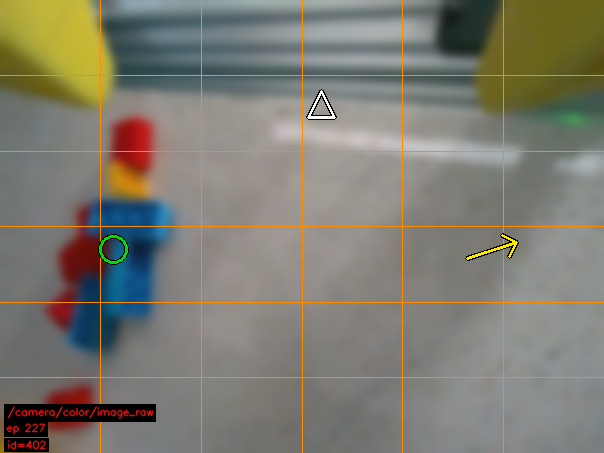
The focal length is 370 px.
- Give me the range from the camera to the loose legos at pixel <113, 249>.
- About 31cm.
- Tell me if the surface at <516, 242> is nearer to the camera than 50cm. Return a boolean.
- true
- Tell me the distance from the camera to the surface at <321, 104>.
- That's 29cm.
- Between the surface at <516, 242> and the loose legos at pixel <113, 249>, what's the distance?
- Approximately 30cm.
